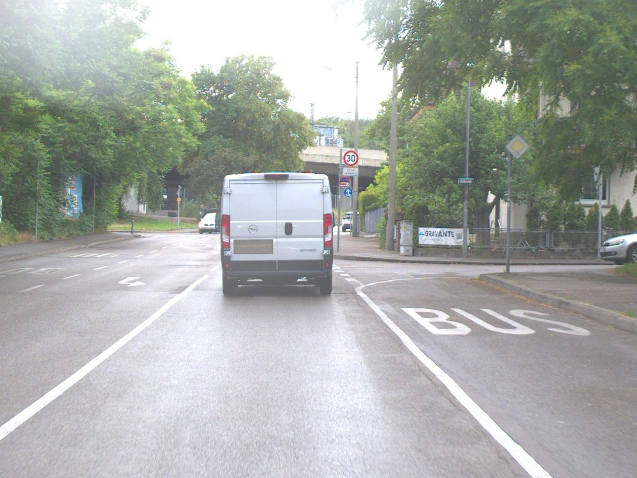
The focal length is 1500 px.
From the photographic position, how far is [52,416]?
36.8 ft

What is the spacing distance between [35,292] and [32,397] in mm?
16433

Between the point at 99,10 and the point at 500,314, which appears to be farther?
the point at 99,10

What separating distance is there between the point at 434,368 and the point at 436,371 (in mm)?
402

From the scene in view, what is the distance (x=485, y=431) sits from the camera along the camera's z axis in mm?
10657

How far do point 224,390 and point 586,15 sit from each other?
16.6 metres

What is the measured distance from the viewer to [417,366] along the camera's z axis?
49.9 feet

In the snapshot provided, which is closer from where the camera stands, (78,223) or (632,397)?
(632,397)

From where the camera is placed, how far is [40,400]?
40.4 feet

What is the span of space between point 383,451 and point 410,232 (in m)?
47.4

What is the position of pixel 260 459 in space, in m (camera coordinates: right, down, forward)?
(-0.36, 1.37, 9.35)

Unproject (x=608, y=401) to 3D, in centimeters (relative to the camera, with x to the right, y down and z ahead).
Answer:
(242, 135, 1250)

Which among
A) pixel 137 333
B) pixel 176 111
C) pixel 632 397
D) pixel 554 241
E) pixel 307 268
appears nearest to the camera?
pixel 632 397

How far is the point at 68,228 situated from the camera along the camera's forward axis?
65490 mm

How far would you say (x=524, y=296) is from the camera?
28050 millimetres

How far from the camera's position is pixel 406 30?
110 ft

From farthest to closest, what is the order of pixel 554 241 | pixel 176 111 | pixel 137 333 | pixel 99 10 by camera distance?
pixel 176 111 > pixel 554 241 > pixel 99 10 > pixel 137 333

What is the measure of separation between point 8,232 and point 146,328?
35.2m

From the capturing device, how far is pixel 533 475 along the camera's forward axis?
8.87 m

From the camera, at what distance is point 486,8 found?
29.7 metres

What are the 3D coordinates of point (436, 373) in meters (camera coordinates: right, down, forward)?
(1.13, 1.28, 14.44)

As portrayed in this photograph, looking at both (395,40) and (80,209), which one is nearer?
(395,40)

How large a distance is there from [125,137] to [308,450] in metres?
60.2
